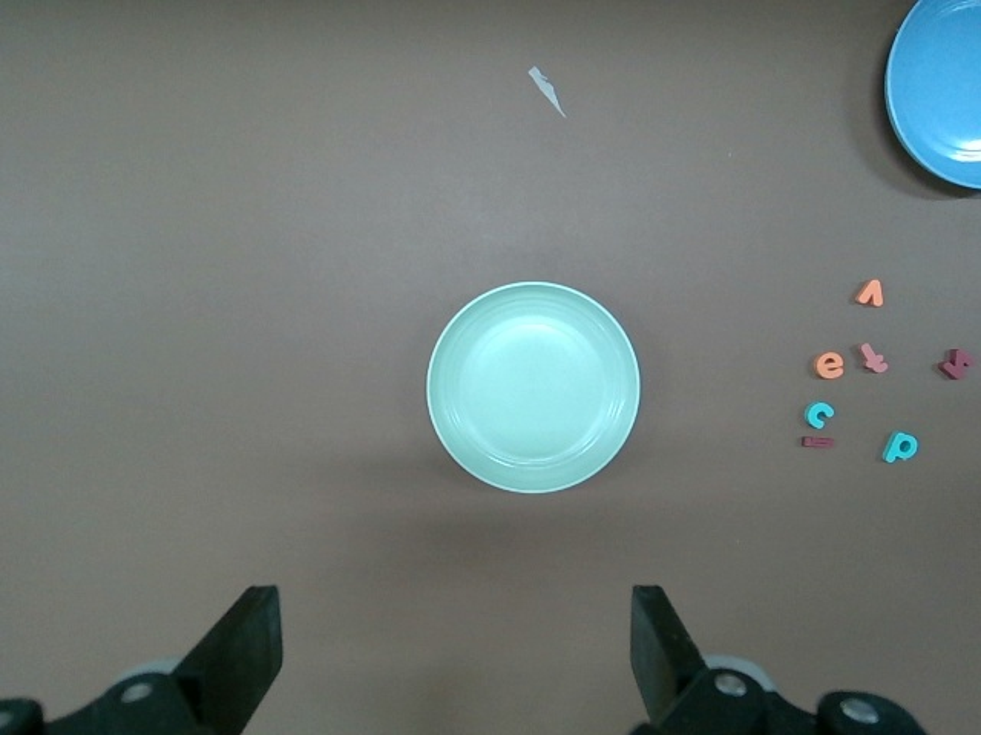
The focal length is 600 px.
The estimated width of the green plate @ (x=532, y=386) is eight inches.
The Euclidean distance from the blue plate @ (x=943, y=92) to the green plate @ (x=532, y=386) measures eighteen inches.
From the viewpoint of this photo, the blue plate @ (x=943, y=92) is twenty-one inches away.
